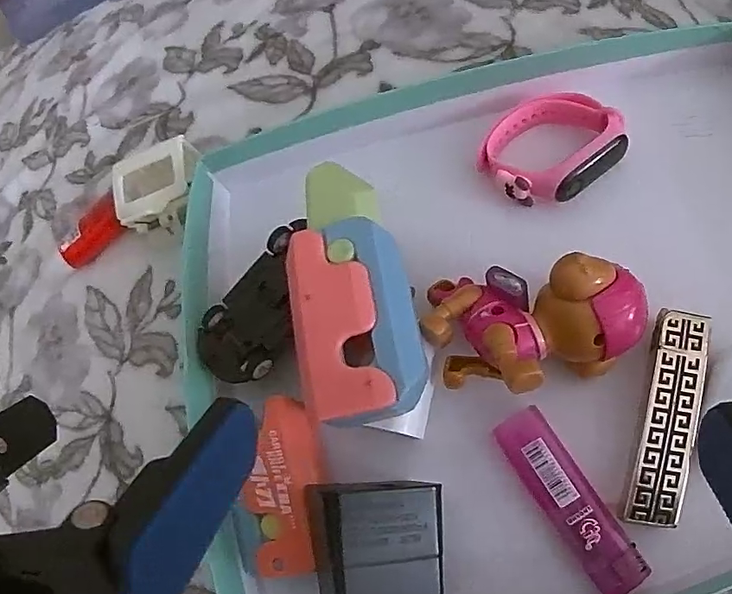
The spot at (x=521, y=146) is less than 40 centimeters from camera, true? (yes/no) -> yes
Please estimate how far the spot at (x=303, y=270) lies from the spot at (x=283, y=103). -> 14.6 centimeters
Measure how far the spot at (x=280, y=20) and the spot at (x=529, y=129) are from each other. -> 19.7 centimeters
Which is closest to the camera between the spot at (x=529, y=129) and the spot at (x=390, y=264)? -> the spot at (x=390, y=264)
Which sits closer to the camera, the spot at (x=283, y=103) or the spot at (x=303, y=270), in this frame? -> the spot at (x=303, y=270)
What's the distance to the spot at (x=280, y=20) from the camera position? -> 32.2 centimeters
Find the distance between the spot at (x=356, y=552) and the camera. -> 15.7 centimeters
